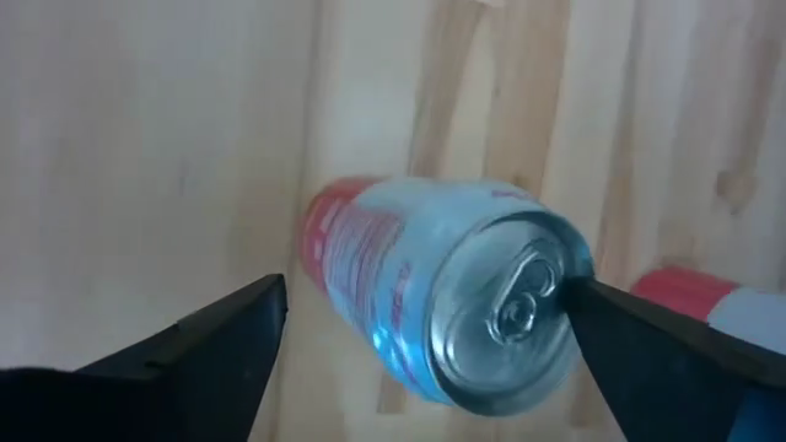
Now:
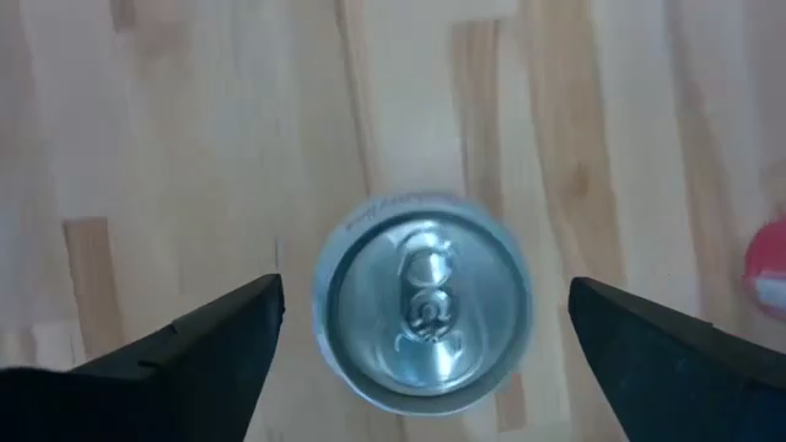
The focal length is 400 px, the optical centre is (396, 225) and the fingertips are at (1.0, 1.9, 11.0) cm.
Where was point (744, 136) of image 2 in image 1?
[658, 189]
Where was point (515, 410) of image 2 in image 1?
[395, 395]
